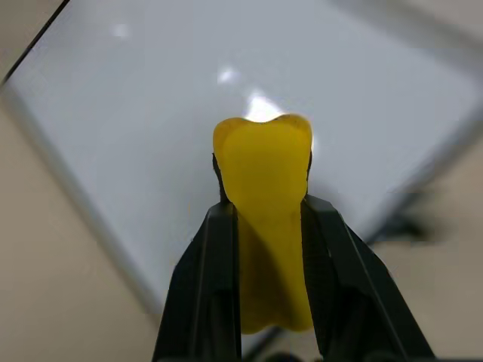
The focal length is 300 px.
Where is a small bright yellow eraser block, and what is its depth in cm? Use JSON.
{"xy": [262, 157], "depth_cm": 9.4}
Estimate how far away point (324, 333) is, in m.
0.072
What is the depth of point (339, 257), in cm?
6.8
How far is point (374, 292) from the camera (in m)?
0.062
